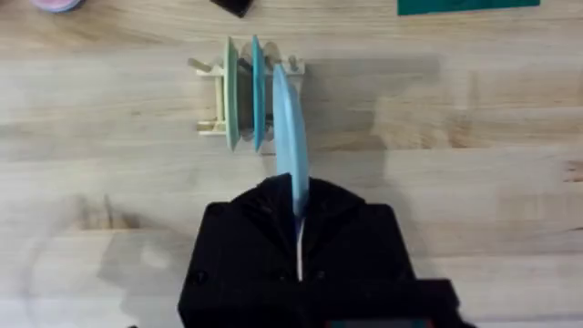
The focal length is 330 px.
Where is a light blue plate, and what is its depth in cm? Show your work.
Position in the image: (258, 53)
Edge pixels: (258, 39), (260, 146)
Size in the image = √((260 − 258)² + (146 − 39)²) = 107 px
Real size ≈ 9.8 cm
Depth = focal length × real size ÷ size in the image = 330 × 9.8 ÷ 107 = 30.2 cm
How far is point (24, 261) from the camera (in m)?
0.435
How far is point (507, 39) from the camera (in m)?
0.386
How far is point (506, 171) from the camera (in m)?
0.403
